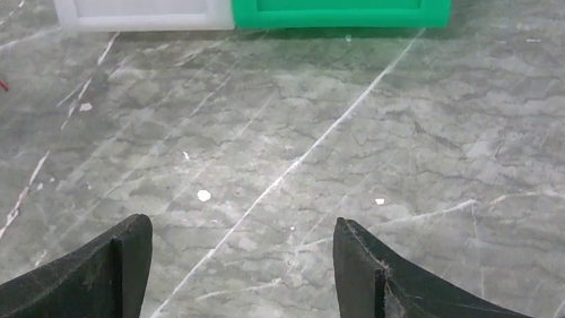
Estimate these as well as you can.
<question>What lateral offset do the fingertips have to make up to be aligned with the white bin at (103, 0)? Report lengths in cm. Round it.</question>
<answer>Around 9 cm to the left.</answer>
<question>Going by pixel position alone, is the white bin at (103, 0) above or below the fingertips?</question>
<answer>The white bin at (103, 0) appears above the fingertips in the 2D image.</answer>
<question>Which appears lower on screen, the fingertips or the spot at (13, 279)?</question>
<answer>In the photo, the spot at (13, 279) appears lower than the fingertips.</answer>
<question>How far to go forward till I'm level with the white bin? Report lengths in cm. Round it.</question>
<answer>It's 20 cm.</answer>
